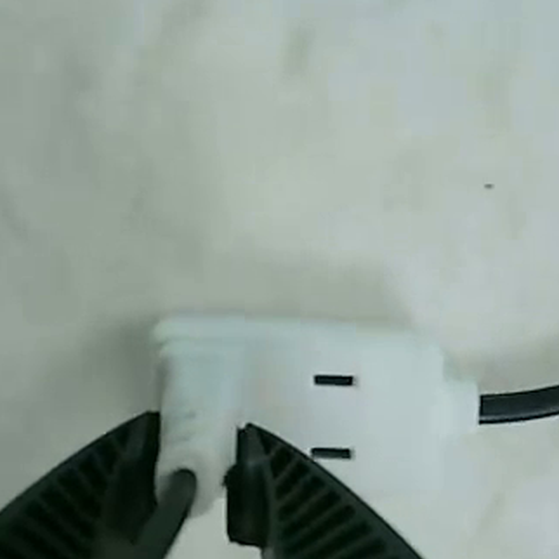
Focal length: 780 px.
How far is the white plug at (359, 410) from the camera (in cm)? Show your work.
Real size ≈ 5.7 cm
Edge pixels: (162, 415), (476, 408)
Size in the image = sqrt((476 - 162)^2 + (415 - 408)^2) = 314 px
Distance = focal length * real size / size in the image = 780 * 5.7 / 314 = 14.2 cm
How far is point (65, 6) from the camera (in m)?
0.131
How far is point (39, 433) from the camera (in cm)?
14.5
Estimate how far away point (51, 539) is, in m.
0.103
